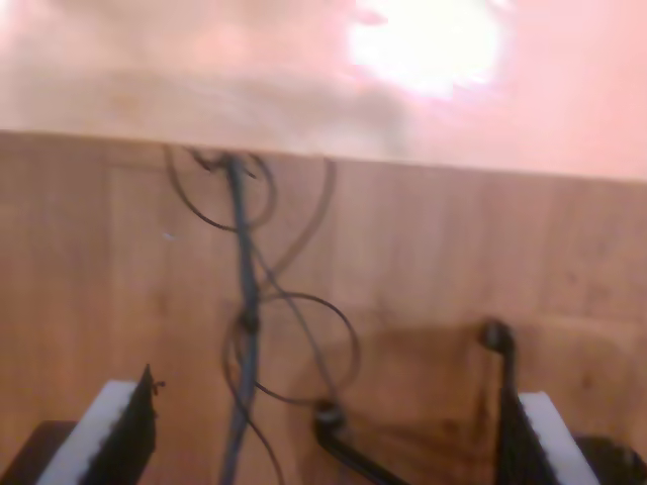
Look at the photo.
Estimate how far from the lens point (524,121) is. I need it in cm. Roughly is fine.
30 cm.

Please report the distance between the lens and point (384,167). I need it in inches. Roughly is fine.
12 in.

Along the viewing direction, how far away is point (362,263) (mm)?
316 mm.

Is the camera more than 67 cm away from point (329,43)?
No.

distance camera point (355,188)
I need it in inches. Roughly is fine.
12 in.

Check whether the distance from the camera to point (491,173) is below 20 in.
Yes.

